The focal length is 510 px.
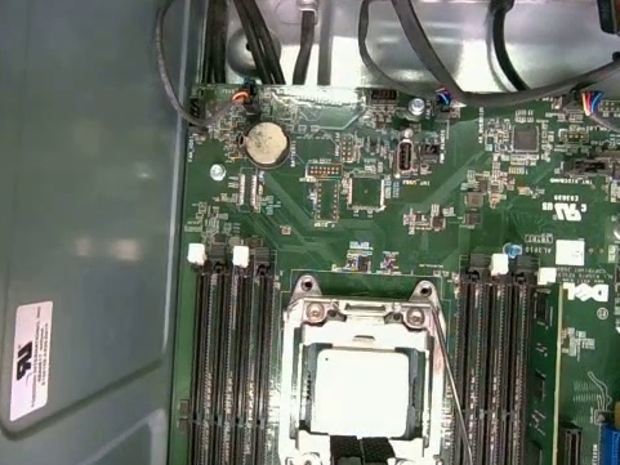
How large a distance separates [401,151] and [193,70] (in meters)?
0.11

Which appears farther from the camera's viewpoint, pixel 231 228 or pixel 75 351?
pixel 231 228

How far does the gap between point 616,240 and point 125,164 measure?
0.22m

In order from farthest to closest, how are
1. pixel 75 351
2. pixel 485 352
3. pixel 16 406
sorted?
pixel 485 352 → pixel 75 351 → pixel 16 406

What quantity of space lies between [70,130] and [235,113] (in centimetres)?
10.7

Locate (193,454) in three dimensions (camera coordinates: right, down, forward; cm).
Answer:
(-5.5, 10.5, 24.1)

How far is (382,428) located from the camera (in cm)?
22.9

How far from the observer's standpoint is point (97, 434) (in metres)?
0.18

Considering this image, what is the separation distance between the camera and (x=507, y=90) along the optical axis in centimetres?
25.4

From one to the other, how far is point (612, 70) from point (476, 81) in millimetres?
61

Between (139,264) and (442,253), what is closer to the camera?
(139,264)

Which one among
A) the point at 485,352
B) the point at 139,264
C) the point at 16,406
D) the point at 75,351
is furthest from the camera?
the point at 485,352

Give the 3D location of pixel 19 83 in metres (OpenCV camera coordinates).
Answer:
(-0.072, -0.037, 0.128)

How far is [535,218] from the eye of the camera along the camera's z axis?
237 millimetres

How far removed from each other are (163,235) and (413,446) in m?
0.15

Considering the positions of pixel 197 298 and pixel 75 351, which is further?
pixel 197 298

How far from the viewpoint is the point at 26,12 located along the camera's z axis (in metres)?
0.13

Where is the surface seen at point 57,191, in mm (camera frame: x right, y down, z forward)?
(-73, -12, 148)

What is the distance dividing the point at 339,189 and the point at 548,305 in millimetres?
106

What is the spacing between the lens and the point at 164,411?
0.24 m

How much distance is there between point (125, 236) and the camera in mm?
196

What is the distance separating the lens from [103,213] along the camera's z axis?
0.18m

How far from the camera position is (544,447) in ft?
0.68
